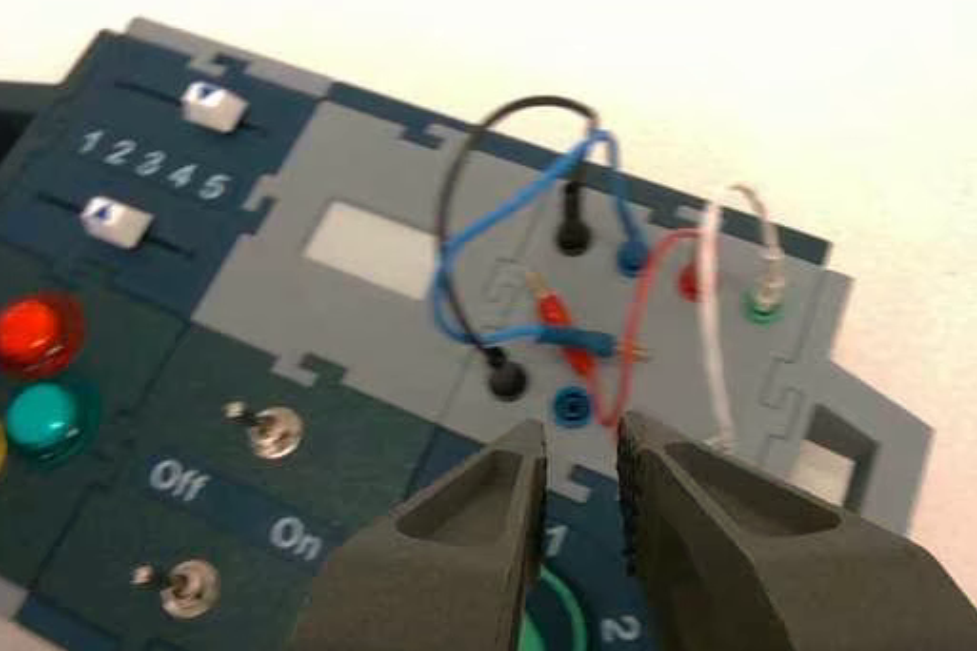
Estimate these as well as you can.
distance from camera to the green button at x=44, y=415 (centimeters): 27.1
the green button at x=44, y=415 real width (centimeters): 2.4
